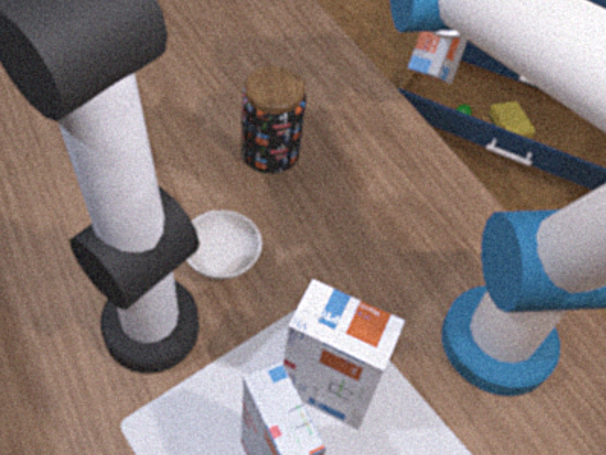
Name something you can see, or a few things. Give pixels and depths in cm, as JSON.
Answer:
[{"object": "bowl", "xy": [226, 245], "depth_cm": 93.0}, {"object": "jar", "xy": [273, 119], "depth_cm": 91.1}, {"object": "box", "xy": [279, 439], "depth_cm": 61.1}]

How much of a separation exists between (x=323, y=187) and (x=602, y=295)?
1.375 feet

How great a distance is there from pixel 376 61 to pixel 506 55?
58.76 inches

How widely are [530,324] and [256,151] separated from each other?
423 millimetres

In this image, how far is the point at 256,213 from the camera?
97.0 cm

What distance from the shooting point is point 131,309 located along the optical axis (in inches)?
29.25

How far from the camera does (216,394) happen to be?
0.816m

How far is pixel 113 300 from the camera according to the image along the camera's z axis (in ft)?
2.276

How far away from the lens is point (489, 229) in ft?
2.433

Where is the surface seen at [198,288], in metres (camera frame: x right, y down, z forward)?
(-0.136, 0.079, 0.894)

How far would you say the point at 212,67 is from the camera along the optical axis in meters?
1.133

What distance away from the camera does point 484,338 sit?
32.60 inches

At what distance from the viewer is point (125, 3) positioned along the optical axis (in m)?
0.468

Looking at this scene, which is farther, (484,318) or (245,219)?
(245,219)

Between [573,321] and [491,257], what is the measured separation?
0.242 m

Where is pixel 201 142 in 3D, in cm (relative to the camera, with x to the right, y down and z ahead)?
(-15.4, -13.0, 103.7)
